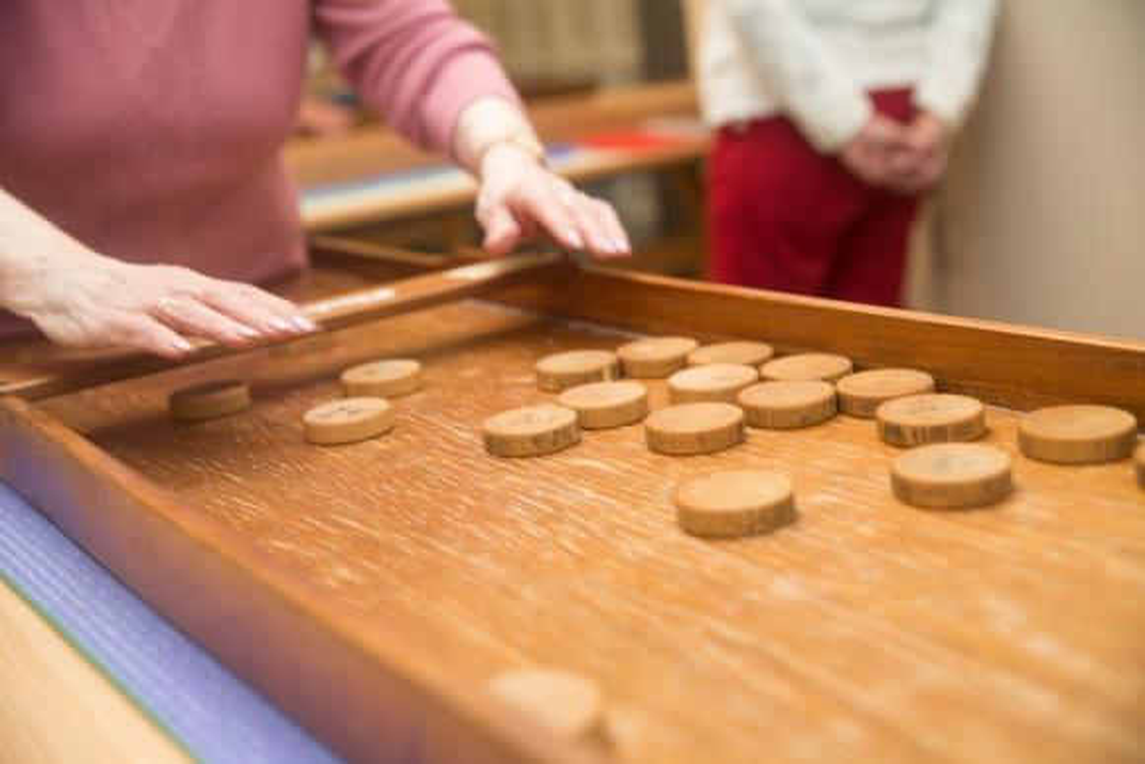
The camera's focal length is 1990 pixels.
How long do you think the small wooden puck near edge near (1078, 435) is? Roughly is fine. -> 5 centimeters.
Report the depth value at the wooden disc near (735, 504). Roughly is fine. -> 86 centimeters.
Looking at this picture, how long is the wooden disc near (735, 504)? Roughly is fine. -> 5 centimeters.
